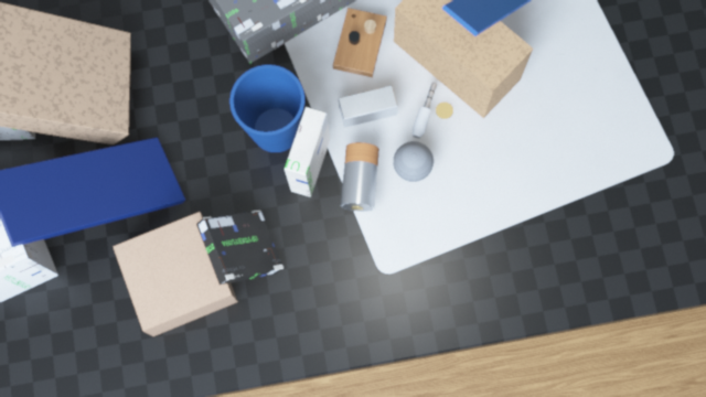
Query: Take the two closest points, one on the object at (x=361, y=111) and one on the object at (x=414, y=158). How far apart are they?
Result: 3.7 centimetres.
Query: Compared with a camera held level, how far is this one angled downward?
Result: 75 deg.
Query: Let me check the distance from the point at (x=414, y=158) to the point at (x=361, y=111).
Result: 7.3 centimetres.
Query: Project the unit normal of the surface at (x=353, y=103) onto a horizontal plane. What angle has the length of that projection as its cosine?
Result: 90 deg.
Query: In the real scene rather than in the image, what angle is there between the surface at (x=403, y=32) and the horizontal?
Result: 90 deg.
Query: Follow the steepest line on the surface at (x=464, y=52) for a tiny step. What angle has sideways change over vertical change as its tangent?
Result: 90 deg.
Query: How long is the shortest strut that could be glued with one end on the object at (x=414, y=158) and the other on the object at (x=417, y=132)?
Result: 1.2 centimetres.
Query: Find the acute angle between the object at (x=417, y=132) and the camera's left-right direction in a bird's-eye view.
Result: 71 deg.
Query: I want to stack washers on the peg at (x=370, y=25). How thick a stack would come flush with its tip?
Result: 0.8 centimetres.
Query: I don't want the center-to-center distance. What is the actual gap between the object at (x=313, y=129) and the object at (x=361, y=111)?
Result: 1.8 centimetres.
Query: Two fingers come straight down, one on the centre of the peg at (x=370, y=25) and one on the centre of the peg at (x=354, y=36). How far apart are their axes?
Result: 2.0 centimetres.
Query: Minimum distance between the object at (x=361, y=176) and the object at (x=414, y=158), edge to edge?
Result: 1.4 centimetres.
